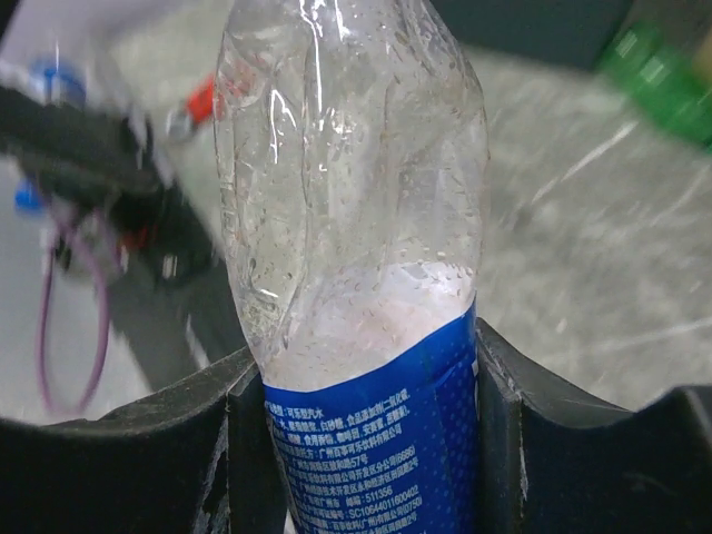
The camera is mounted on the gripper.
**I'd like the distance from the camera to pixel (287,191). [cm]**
8.8 cm, roughly.

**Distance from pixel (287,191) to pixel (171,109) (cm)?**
I'd say 57.7 cm.

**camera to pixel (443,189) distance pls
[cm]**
I'd say 9.1 cm.

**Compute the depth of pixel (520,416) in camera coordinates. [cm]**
Roughly 7.5 cm from the viewpoint.

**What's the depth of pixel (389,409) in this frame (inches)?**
It's 3.4 in away.

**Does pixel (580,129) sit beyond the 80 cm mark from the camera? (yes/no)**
no

